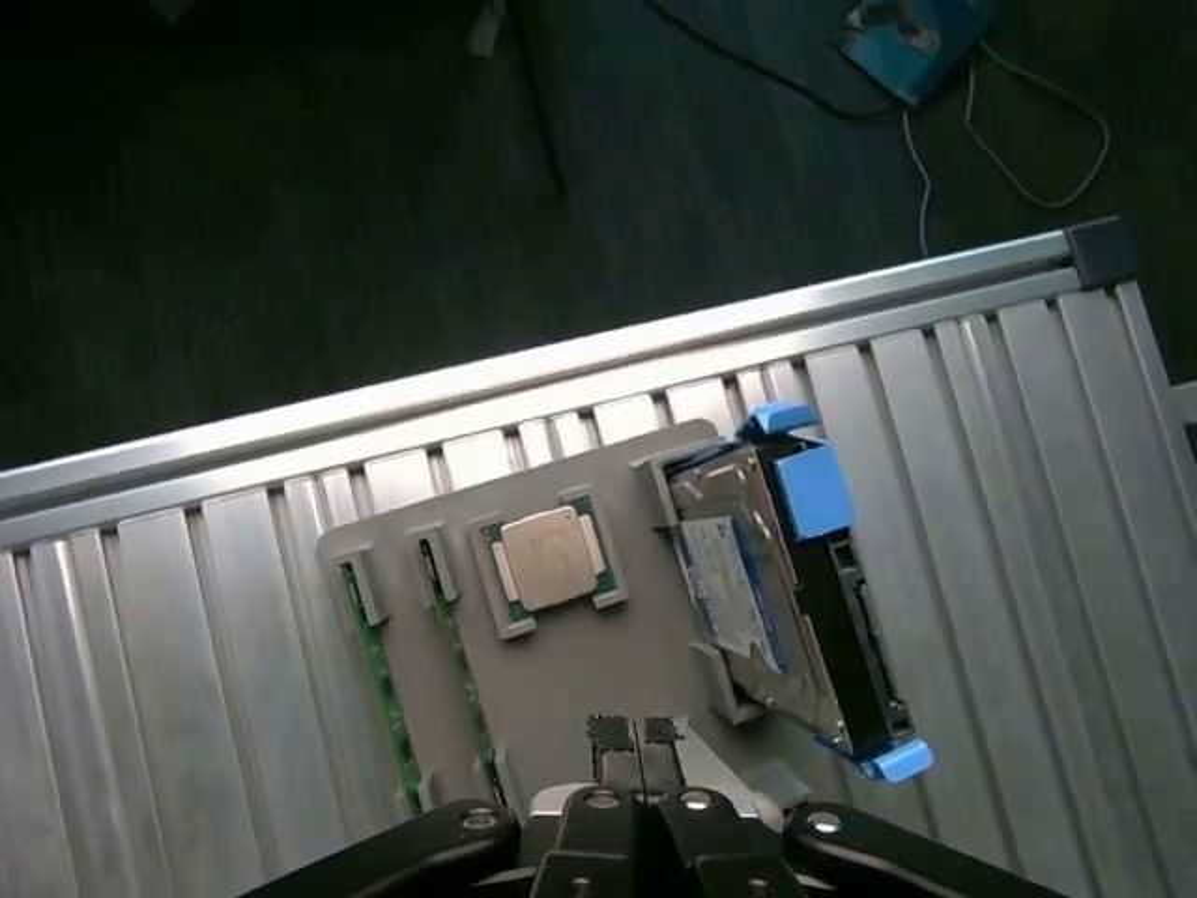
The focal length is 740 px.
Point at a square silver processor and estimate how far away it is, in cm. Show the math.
Pixel: (547, 550)
Edge pixels: (536, 515), (562, 604)
Size in the image = √((562 - 536)² + (604 - 515)²) = 93 px
True size ≈ 4.3 cm
Distance = focal length × true size / size in the image = 740 × 4.3 / 93 = 34.2 cm
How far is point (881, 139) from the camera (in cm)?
137.9
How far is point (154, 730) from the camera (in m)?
0.344
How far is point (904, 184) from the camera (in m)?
1.371
